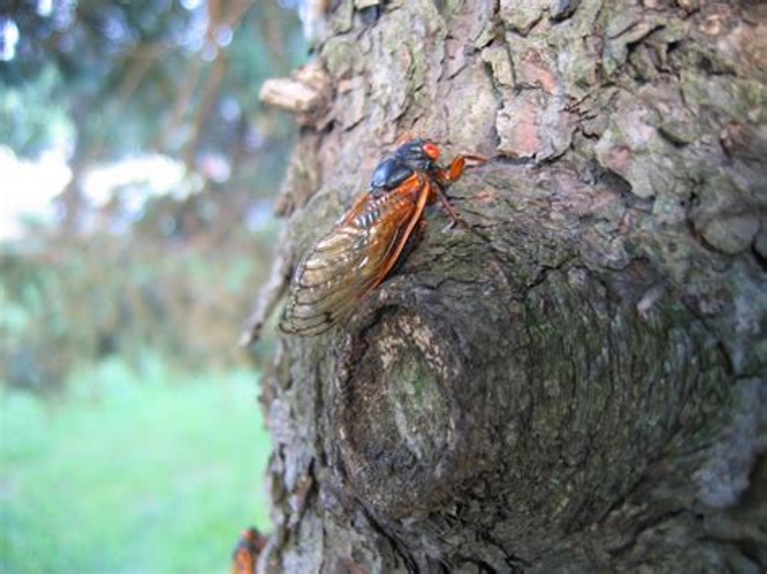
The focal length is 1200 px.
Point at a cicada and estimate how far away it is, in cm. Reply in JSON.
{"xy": [369, 236], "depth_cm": 18.4}
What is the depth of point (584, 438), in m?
0.165
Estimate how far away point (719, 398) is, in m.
0.164
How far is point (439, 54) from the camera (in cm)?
19.9
